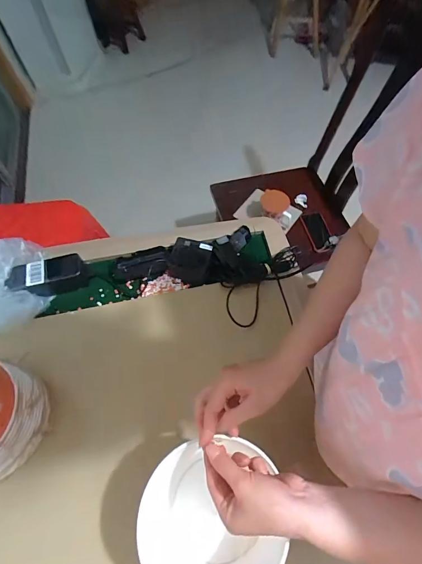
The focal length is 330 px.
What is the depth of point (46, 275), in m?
0.60
